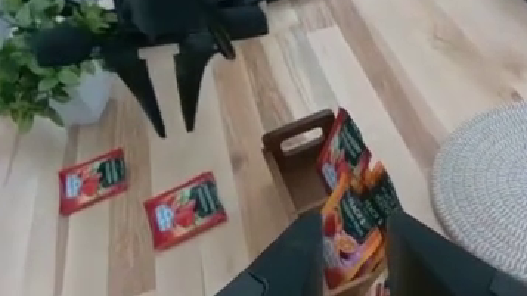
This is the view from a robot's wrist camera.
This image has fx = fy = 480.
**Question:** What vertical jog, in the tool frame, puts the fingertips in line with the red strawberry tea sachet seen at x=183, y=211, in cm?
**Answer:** 17.1 cm down.

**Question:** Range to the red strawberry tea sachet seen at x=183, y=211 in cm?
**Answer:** About 47.4 cm.

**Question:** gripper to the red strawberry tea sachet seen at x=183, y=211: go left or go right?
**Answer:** Left.

